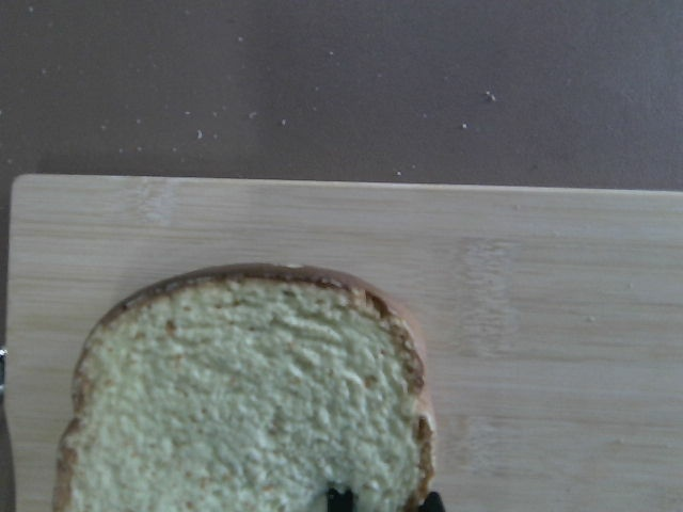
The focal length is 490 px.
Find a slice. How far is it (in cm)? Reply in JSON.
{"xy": [247, 405], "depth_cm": 13.9}
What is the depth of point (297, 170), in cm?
18.0
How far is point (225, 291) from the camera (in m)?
0.142
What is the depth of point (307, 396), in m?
0.138
